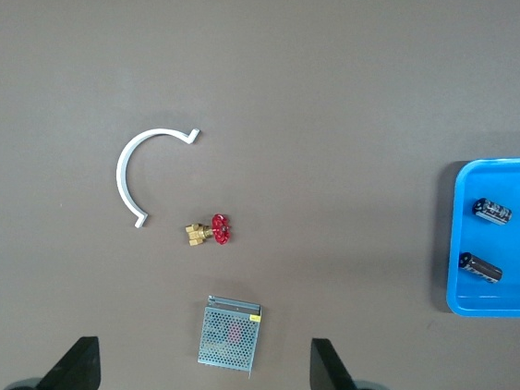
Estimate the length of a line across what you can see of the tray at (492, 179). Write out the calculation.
True size ≈ 26.1 cm
Edges: (483, 160), (483, 316)
Size in the image = 316 − 160 = 156 px
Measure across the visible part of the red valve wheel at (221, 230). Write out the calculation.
True size ≈ 5.0 cm
Edges: (221, 214), (221, 244)
Size in the image = 244 − 214 = 30 px
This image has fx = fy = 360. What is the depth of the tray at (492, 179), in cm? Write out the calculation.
Depth = focal length × true size ÷ size in the image = 360 × 26.1 ÷ 156 = 60.2 cm
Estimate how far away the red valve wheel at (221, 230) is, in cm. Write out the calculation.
Depth = focal length × true size ÷ size in the image = 360 × 5.0 ÷ 30 = 60.0 cm
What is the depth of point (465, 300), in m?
0.614
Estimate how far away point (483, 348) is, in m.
0.639
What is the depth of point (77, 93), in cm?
62.4
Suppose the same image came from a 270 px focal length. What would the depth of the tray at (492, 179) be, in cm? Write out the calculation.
Depth = focal length × true size ÷ size in the image = 270 × 26.1 ÷ 156 = 45.2 cm
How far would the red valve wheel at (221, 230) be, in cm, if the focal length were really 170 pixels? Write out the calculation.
Depth = focal length × true size ÷ size in the image = 170 × 5.0 ÷ 30 = 28.3 cm
